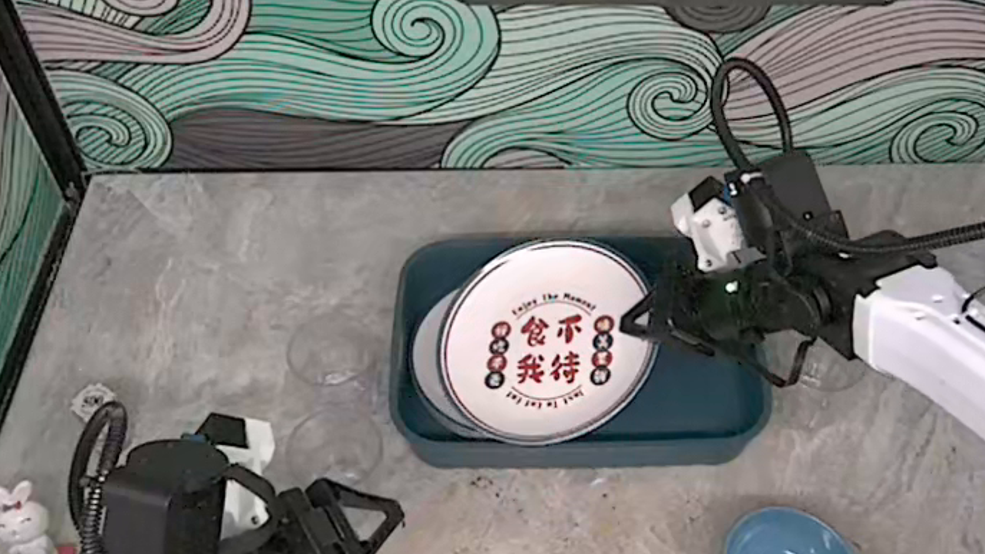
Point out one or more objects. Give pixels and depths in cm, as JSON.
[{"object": "white rabbit figurine", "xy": [19, 531], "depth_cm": 86.8}, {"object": "clear cup", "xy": [327, 355], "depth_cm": 106.0}]
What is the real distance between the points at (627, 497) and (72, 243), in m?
0.69
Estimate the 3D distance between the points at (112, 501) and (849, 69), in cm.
93.6
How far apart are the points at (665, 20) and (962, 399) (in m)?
0.66
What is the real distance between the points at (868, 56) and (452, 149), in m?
0.49
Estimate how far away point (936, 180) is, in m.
1.26
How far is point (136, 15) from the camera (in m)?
1.13
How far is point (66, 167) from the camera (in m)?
1.25
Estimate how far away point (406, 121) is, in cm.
124.1
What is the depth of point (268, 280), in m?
1.15
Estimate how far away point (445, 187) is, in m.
1.24
